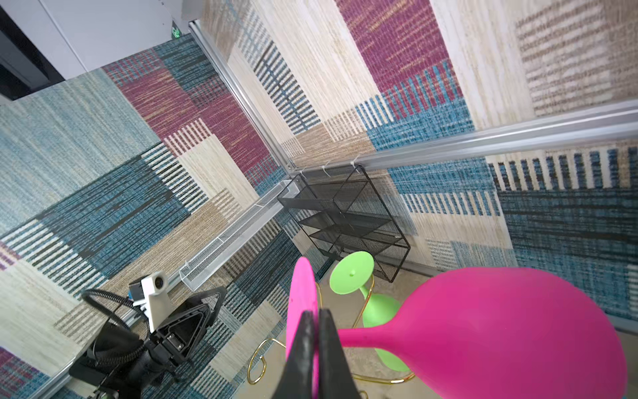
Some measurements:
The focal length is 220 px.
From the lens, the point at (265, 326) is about 85.8 centimetres away.
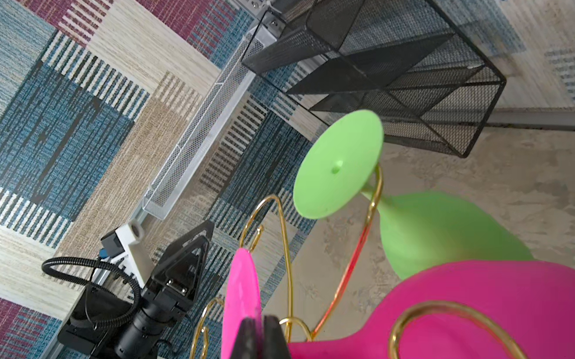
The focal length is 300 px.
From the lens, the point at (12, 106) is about 55.0 centimetres away.
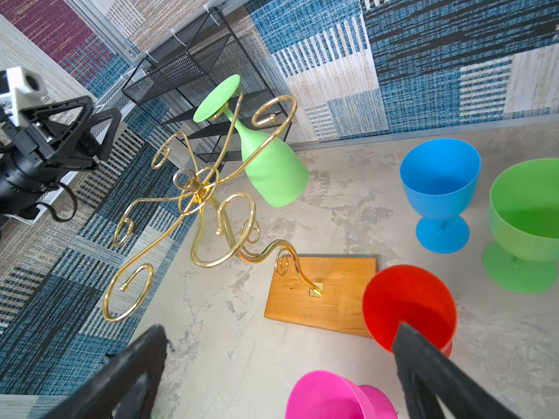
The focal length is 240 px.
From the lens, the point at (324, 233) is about 52.4 centimetres away.
